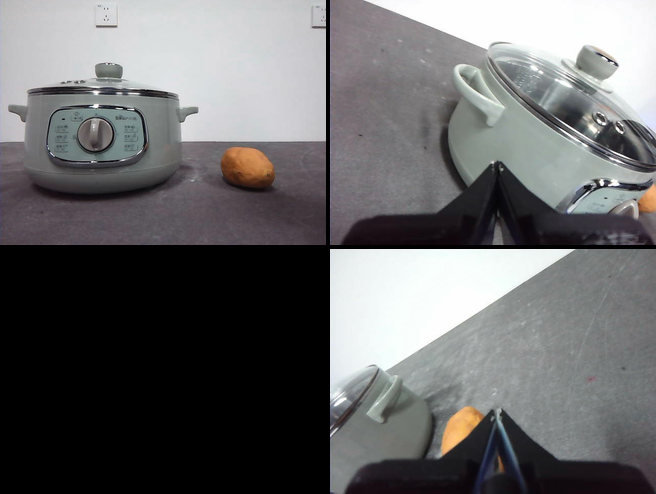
From this vantage point, how far off is the pot at column 534, row 153?
1. 31 centimeters 2. 20 centimeters
Answer: 2
How far across, left or right, is the pot at column 534, row 153 from the jaws?
1. right 3 centimeters 2. left 3 centimeters
Answer: 1
